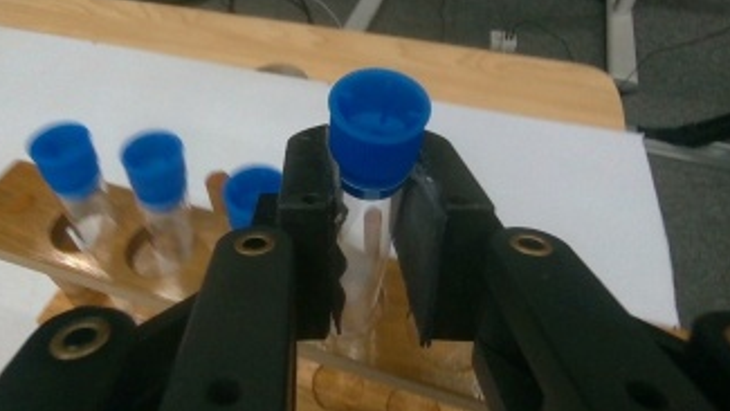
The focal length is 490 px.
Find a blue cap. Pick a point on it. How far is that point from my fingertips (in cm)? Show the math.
Where the fingertips would meet: pixel (354, 171), depth: about 11.2 cm
Blue cap: pixel (365, 88), depth: about 7.9 cm
Forward = object depth - fingertip depth = 7.9 - 11.2 = -3.3 cm
Right of the fingertips: about -0.1 cm
Down from the fingertips: about -1.5 cm
Distance = sqrt(forward^2 + right^2 + down^2) = sqrt((-3.3)^2 + (-0.1)^2 + (-1.5)^2) = 3.6 cm
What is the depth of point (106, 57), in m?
0.381
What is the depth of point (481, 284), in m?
0.077
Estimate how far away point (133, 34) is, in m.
0.441
